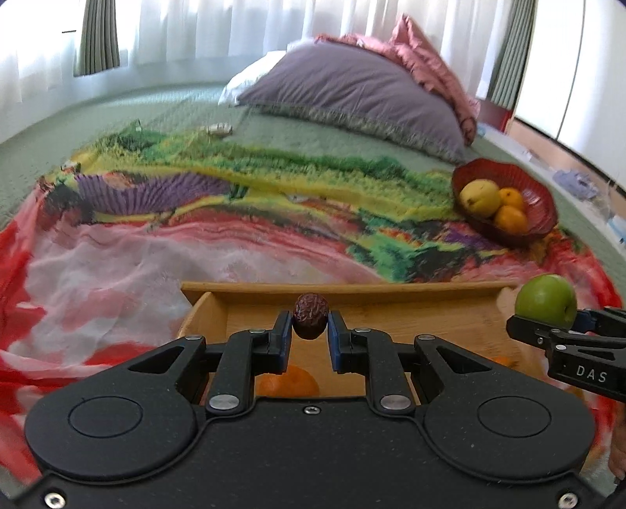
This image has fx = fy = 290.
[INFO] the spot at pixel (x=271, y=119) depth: 76.7 centimeters
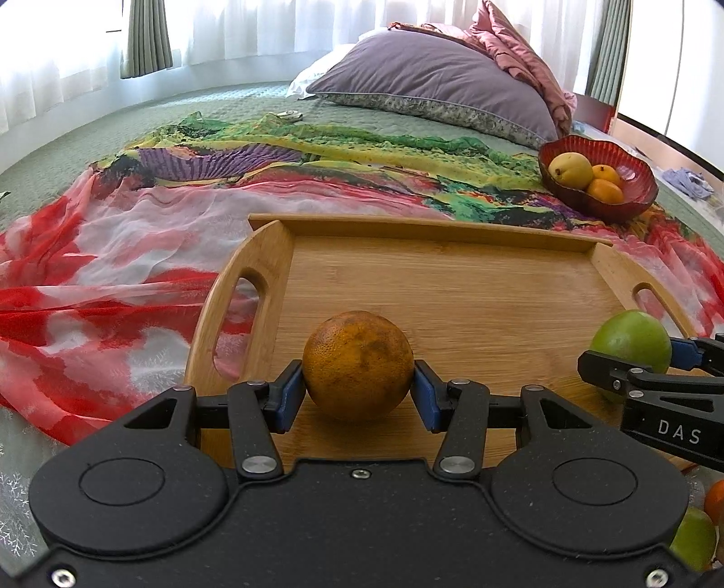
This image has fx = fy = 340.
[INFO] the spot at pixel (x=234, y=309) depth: 21.9 centimeters
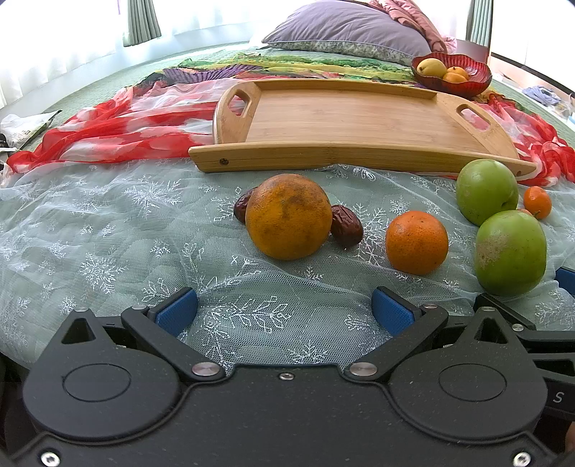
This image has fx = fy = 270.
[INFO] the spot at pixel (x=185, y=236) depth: 17.8 centimeters
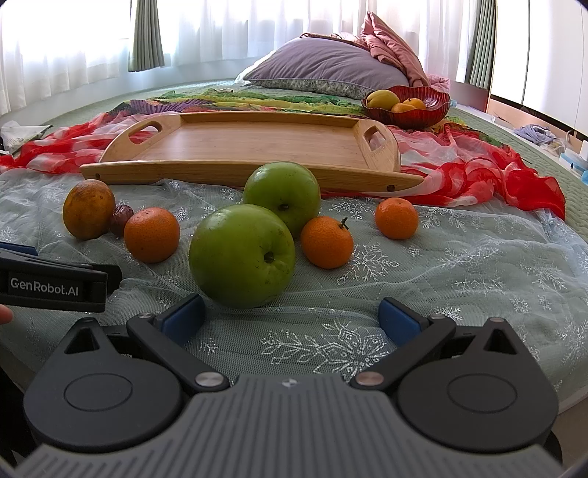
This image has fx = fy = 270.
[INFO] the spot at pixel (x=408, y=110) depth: 51.9 centimeters
